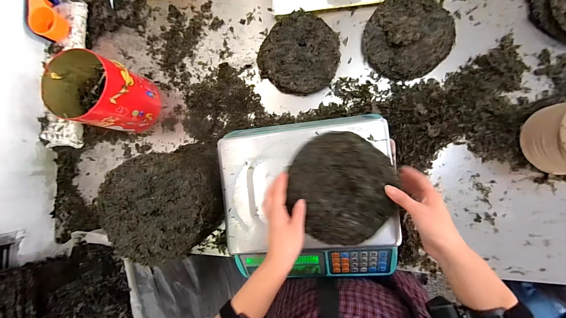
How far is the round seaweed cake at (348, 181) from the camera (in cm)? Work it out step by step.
Endpoints: (342, 131), (342, 245)
True size: about 20.1 cm
Apparent size = 245 - 131 = 114 px
Focal length: about 240 px
Distance from the camera = focal length * true size / apparent size = 240 * 20.1 / 114 = 42.3 cm
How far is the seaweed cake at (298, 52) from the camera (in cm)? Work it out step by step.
Endpoints: (299, 10), (299, 95)
True size: about 21.9 cm
Apparent size = 95 - 10 = 85 px
Distance from the camera = focal length * true size / apparent size = 240 * 21.9 / 85 = 61.8 cm
